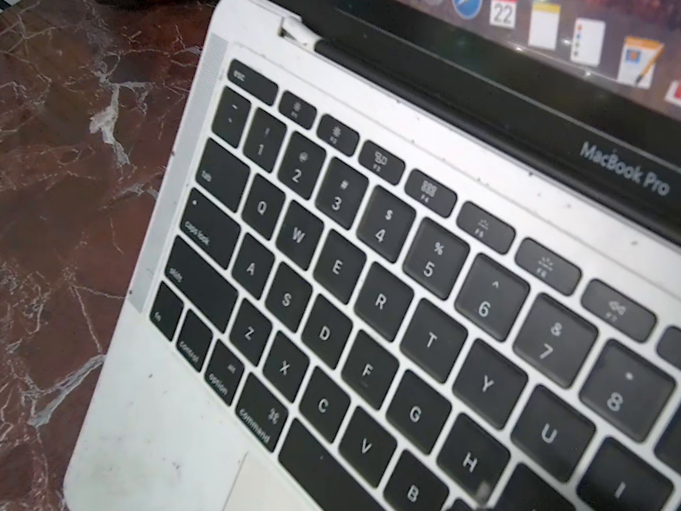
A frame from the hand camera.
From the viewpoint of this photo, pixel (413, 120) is 141 millimetres away.
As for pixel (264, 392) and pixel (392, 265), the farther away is pixel (264, 392).
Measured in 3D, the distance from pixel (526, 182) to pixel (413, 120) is 39 millimetres.
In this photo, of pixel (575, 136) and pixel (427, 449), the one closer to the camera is pixel (575, 136).
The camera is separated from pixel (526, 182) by 117 millimetres.
